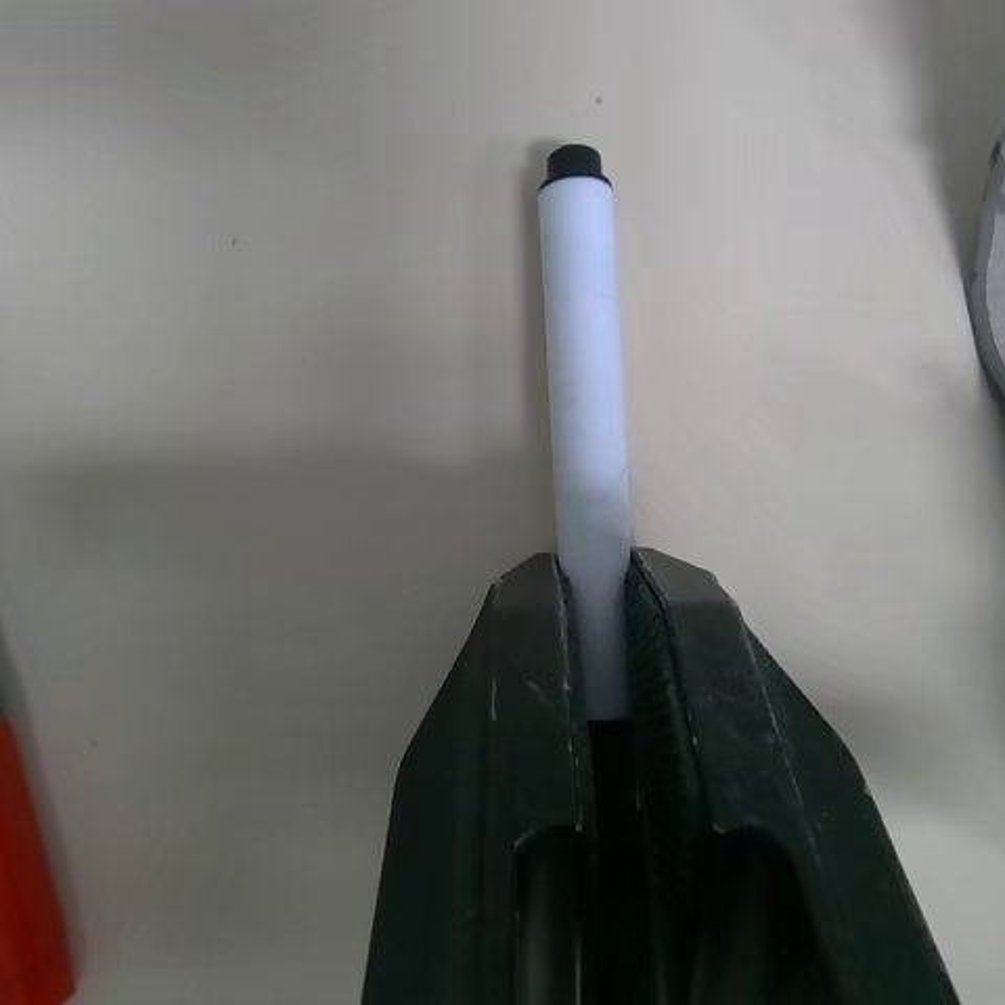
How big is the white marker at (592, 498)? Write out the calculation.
Actual span ≈ 6.9 cm
Edges: (573, 147), (604, 719)
Span in the image = sqrt((604 - 573)^2 + (719 - 147)^2) = 573 px
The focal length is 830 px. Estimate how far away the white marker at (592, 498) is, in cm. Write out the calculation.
Depth = focal length * actual span / span in the image = 830 * 6.9 / 573 = 10.0 cm
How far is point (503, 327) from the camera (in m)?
0.11
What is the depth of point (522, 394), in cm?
10.6
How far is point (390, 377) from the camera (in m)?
0.11
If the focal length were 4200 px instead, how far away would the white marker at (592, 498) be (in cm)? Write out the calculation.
Depth = focal length * actual span / span in the image = 4200 * 6.9 / 573 = 50.6 cm
